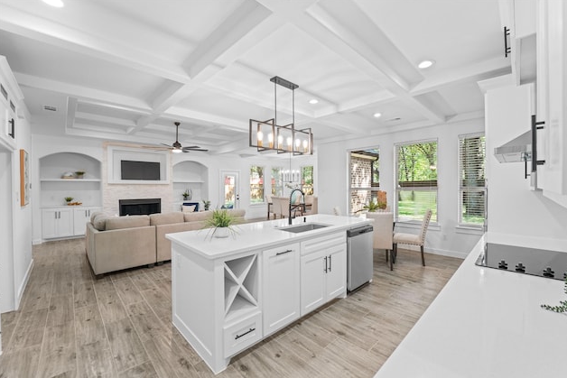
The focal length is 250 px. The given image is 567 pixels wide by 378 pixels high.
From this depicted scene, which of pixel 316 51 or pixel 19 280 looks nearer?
pixel 316 51

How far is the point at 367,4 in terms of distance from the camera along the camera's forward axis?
1.97m

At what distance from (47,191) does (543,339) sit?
9259mm

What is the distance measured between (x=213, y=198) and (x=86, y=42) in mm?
7510

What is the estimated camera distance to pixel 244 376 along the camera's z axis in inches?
74.2

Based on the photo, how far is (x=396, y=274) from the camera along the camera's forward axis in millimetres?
3957

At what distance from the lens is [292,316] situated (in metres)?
2.47

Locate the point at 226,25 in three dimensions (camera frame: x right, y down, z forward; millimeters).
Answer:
(-504, -1439, 2237)

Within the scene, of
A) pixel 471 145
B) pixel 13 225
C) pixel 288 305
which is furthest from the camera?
pixel 471 145

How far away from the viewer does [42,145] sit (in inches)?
244

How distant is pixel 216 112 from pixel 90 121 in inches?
117

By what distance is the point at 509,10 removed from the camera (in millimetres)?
1279

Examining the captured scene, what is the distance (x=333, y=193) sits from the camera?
6.99 m

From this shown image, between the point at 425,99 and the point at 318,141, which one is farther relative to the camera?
the point at 318,141

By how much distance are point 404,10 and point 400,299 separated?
9.97 ft

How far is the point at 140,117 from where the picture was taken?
5249 mm

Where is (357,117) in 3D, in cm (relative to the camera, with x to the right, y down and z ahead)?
(151, -147, 521)

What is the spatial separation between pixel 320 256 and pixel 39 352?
2.64 m

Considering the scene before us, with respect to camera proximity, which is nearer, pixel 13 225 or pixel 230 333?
pixel 230 333

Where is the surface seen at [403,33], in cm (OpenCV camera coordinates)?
(111, -144, 235)

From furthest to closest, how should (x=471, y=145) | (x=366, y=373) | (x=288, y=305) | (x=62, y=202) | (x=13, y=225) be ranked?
1. (x=62, y=202)
2. (x=471, y=145)
3. (x=13, y=225)
4. (x=288, y=305)
5. (x=366, y=373)

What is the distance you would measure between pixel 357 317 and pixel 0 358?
317 cm

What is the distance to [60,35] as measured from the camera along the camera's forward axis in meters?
2.16
